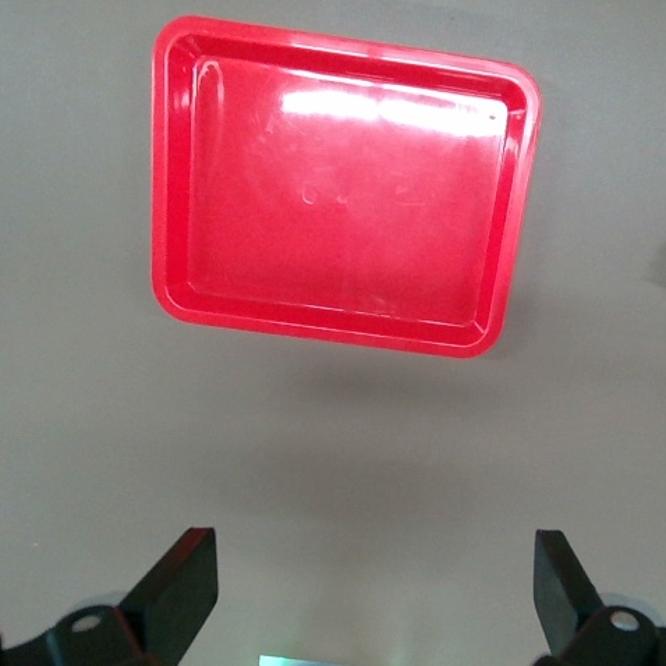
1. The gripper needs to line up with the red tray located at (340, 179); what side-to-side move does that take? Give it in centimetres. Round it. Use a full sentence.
For the fingers to line up with the red tray located at (340, 179), the hand should shift 6 cm to the left.
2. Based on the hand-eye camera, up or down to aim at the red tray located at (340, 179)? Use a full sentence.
In the wrist camera frame, the gripper points at the red tray located at (340, 179) by going up.
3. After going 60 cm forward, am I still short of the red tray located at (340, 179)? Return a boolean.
false
